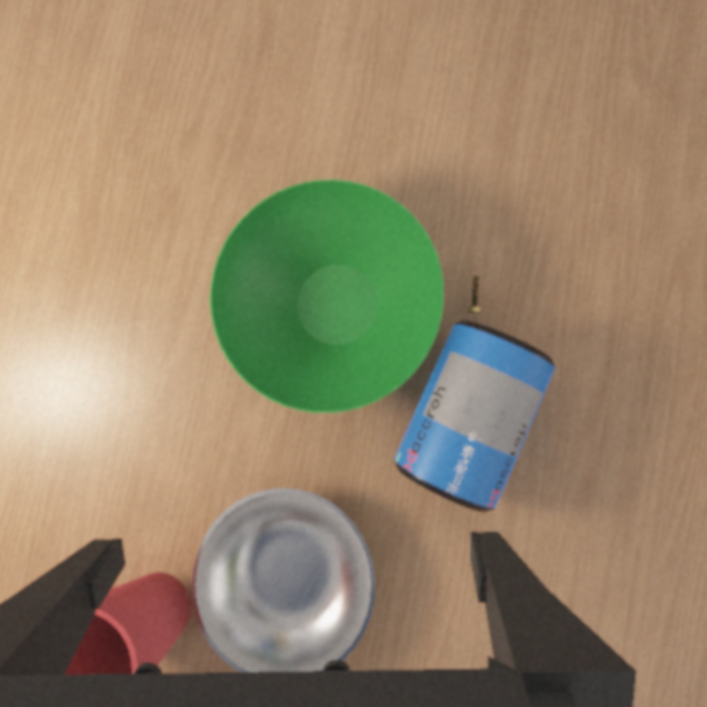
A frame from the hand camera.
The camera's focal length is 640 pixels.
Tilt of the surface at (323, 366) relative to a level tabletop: 44 deg
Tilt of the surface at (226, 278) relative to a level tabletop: 58 deg
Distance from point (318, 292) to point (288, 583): 8.4 inches
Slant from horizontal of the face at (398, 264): 46 deg
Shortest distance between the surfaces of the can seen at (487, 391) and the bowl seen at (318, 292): 0.5 inches
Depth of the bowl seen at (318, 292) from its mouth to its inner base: 2.2 inches
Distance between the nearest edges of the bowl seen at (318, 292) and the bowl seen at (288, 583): 2.4 inches
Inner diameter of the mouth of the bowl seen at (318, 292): 6.2 inches
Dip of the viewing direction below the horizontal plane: 82 deg
